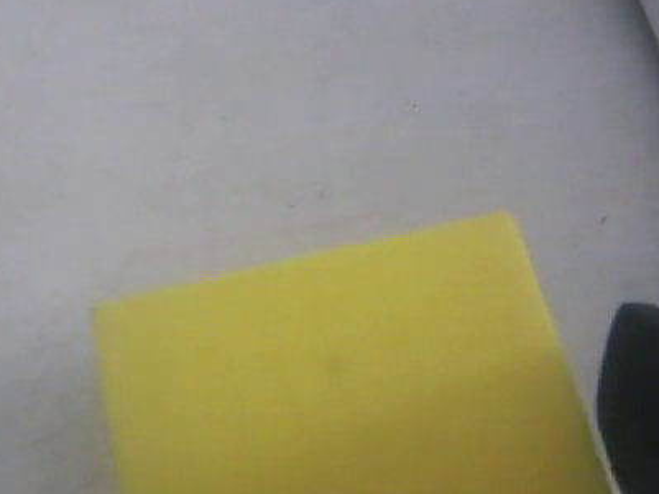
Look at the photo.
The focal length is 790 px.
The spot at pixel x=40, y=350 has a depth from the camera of 15.4 cm.
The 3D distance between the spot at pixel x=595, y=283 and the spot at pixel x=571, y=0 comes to 7.3 cm.
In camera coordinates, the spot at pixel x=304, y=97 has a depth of 18.0 cm.
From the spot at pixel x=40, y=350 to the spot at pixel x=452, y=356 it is 8.7 cm.
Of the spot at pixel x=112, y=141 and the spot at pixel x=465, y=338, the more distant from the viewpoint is the spot at pixel x=112, y=141.
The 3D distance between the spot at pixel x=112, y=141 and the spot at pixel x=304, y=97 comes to 4.5 cm.
